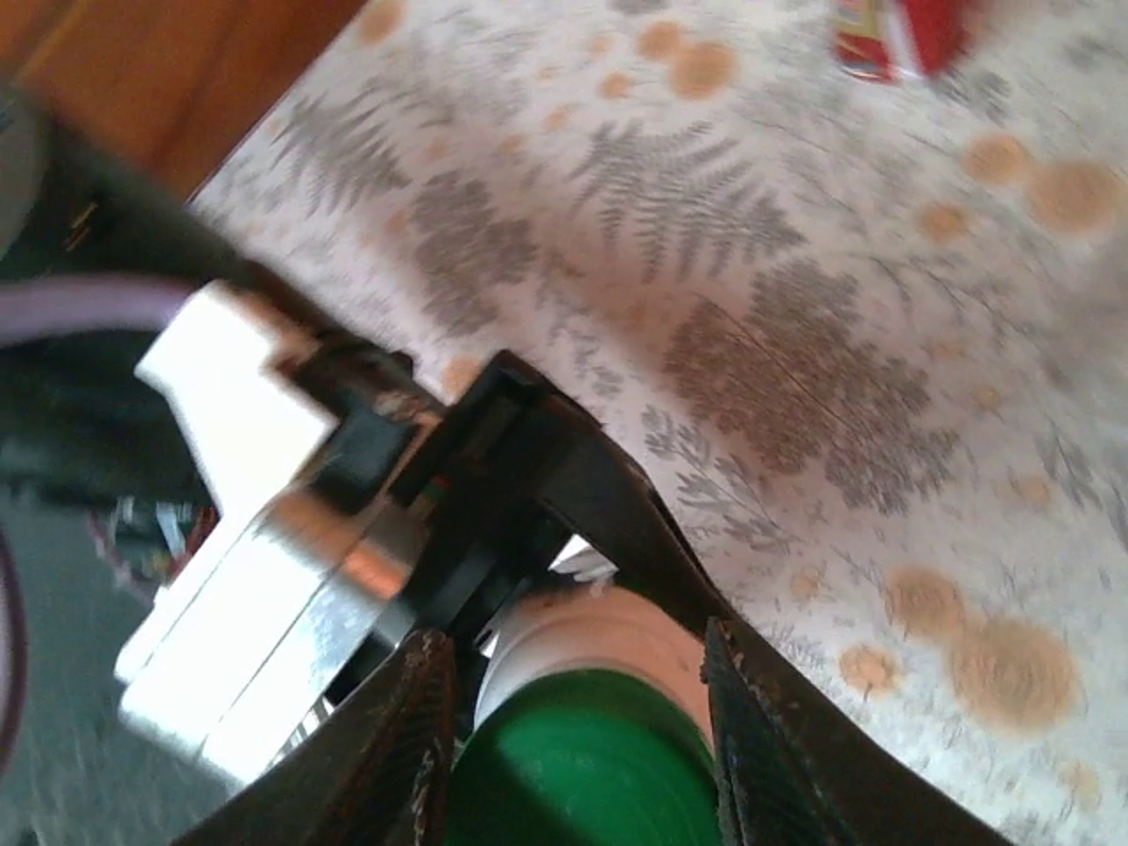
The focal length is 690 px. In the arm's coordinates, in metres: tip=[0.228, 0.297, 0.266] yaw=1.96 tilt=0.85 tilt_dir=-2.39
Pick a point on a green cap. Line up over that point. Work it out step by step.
Green cap: at (582, 783)
Going straight down, the gripper lands at: (591, 658)
Gap right in the image ≈ 0.002 m
Gap up in the image ≈ -0.015 m
Image right, in the arm's axes = (cos(yaw), sin(yaw)) = (cos(1.96), sin(1.96)) = (-0.379, 0.925)
Image up, in the arm's axes = (-sin(yaw), cos(yaw)) = (-0.925, -0.379)
Move = gap right × image right + gap up × image up = 0.002 × (-0.379, 0.925) + (-0.015) × (-0.925, -0.379) = (0.013, 0.008) m
Goal = tip + move = (0.228, 0.297) + (0.013, 0.008) = (0.241, 0.305) m
Distance to move = √(0.013² + 0.008²) = 0.015 m
Lined up already (within 0.02 m)? 0.015 < 0.02, so yes
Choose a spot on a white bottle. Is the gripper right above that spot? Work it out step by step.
White bottle: at (608, 624)
Going straight down, the gripper lands at: (591, 658)
Gap right in the image ≈ -0.005 m (measured in the arm's xy plane; from this camera angle, the point appears right of the landing spot)
Gap up in the image ≈ 0.005 m
Image right, in the arm's axes = (cos(yaw), sin(yaw)) = (cos(1.96), sin(1.96)) = (-0.379, 0.925)
Image up, in the arm's axes = (-sin(yaw), cos(yaw)) = (-0.925, -0.379)
Move = gap right × image right + gap up × image up = -0.005 × (-0.379, 0.925) + 0.005 × (-0.925, -0.379) = (-0.003, -0.007) m
Goal = tip + move = (0.228, 0.297) + (-0.003, -0.007) = (0.225, 0.290) m
Distance to move = √((-0.003)² + (-0.007)²) = 0.008 m
Lined up (within 0.02 m)? 0.008 < 0.02, so yes
